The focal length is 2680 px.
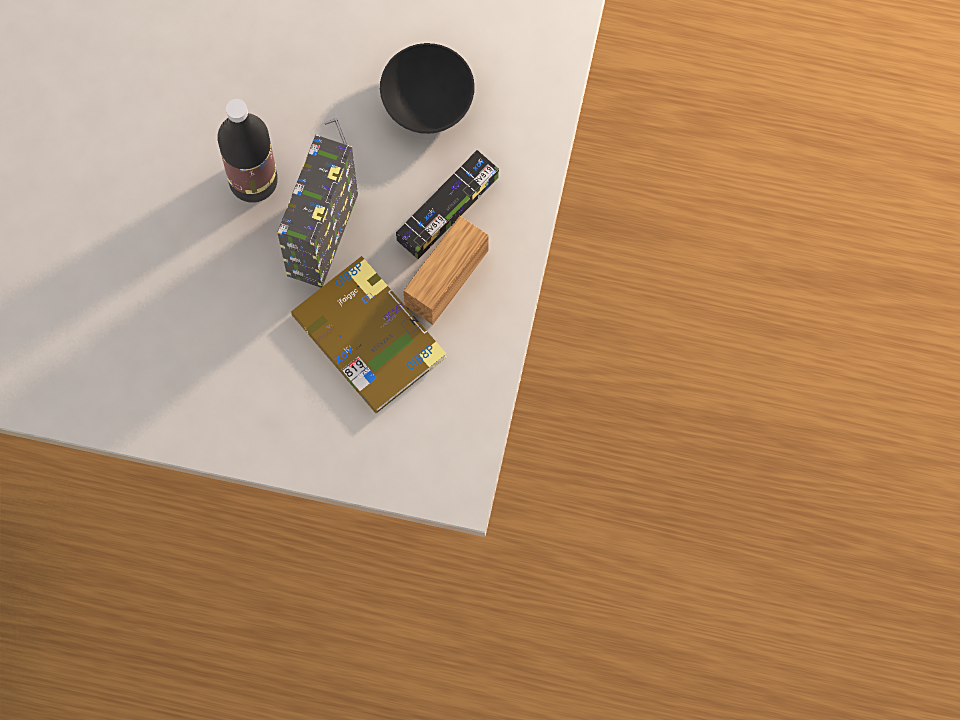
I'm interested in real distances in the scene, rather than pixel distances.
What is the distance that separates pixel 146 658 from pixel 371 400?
1.006 m

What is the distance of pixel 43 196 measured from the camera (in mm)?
4135

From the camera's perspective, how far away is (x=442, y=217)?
4.082 m

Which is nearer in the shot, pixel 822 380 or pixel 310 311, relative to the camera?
pixel 310 311

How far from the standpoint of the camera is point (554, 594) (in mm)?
4833

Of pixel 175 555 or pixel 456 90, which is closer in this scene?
pixel 456 90

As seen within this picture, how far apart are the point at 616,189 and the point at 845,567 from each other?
0.828 m

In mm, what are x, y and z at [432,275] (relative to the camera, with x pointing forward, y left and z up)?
(4018, 71, 127)

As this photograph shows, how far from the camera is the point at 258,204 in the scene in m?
4.132

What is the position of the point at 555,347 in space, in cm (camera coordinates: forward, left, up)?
(495.9, -14.0, 2.3)

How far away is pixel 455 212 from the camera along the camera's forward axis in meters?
4.085

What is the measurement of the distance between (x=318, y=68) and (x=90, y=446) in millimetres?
693

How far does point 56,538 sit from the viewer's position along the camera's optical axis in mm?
4859

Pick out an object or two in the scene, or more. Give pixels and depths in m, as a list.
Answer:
- book (368,334): 4.054 m
- box (447,204): 4.088 m

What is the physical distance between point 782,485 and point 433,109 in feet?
3.720

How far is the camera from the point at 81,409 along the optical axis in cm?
404.2

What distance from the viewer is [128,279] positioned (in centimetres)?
409.8
